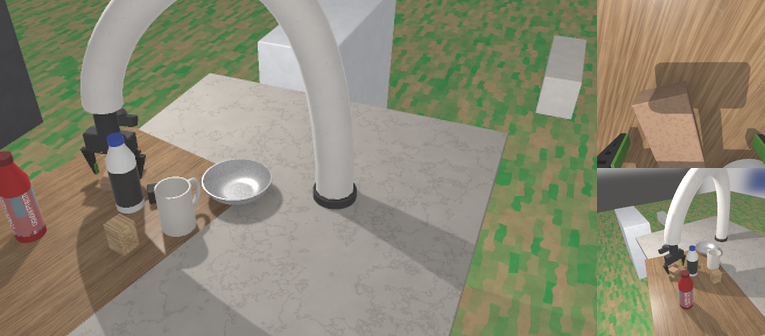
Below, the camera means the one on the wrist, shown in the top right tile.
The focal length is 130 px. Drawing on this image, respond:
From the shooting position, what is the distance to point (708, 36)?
0.285ft

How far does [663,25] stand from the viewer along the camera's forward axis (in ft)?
0.274

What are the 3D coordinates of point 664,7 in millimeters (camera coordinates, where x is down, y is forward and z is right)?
(-45, 80, -10)

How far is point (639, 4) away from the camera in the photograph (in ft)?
0.258

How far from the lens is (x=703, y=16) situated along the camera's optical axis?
82 mm

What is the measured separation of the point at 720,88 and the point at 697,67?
24mm

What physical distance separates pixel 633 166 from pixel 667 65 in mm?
111

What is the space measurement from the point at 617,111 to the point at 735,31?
0.105 meters

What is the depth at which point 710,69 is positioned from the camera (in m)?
0.096

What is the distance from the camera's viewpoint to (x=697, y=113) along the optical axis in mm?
110

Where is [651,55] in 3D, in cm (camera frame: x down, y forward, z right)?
(-1.9, 9.1, -2.0)

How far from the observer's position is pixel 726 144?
0.405 feet

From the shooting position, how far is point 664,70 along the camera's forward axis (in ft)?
0.312

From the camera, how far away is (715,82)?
0.326ft

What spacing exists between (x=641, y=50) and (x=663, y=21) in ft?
0.078

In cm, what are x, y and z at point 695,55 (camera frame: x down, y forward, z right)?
(-1.9, 9.1, 1.0)
